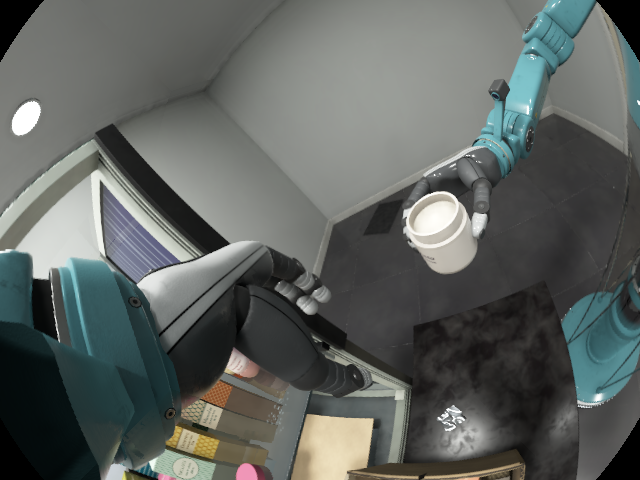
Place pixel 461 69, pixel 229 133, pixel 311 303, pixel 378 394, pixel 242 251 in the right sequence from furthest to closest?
pixel 229 133
pixel 461 69
pixel 378 394
pixel 311 303
pixel 242 251

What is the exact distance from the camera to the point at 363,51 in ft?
5.020

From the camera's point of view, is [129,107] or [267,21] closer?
[129,107]

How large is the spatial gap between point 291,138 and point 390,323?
213.7 cm

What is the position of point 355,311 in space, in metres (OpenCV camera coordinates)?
(0.285, 0.574, 1.693)

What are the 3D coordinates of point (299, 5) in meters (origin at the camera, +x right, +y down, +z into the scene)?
(-0.199, -2.275, 1.257)

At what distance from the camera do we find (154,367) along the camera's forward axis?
0.035m

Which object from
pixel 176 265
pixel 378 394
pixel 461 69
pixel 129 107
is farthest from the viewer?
pixel 461 69

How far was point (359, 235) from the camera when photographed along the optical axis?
2.425m

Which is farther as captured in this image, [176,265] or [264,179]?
[264,179]

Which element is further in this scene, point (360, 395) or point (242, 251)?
point (360, 395)

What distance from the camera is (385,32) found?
134.1 cm

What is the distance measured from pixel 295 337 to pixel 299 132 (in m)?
2.522

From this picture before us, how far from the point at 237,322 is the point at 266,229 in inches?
81.34

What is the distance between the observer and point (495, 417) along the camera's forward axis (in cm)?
24.3

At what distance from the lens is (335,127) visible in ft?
7.056

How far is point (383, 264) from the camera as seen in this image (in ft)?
6.062

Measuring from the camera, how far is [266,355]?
7.7 centimetres

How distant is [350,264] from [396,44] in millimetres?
2255

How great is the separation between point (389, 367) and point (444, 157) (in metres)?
2.375

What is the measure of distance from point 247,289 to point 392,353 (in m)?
1.408

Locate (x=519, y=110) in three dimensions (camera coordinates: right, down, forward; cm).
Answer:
(29.3, -19.0, 18.7)

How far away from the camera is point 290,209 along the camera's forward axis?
2479 millimetres
